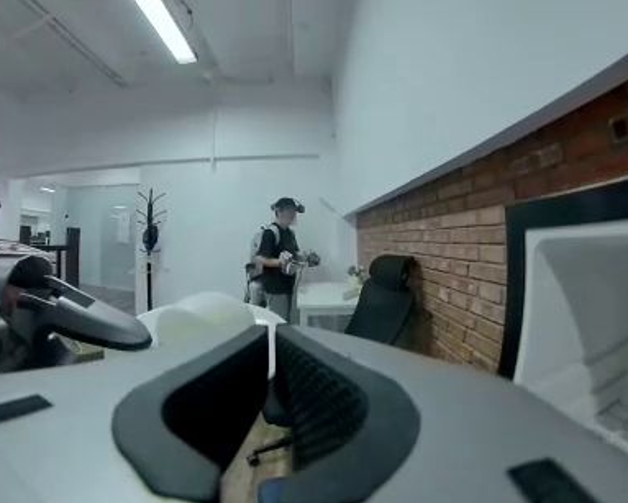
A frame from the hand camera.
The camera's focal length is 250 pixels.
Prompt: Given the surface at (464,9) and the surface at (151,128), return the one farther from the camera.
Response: The surface at (151,128)

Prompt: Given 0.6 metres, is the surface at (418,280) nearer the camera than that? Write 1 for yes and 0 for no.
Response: 0

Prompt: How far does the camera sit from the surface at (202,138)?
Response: 2.54 metres

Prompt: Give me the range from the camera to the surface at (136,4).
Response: 0.91 metres

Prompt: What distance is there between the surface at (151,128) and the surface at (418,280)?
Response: 3.32 metres

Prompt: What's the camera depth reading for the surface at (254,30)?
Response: 1.79 metres

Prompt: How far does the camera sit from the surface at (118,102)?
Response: 2.37 metres

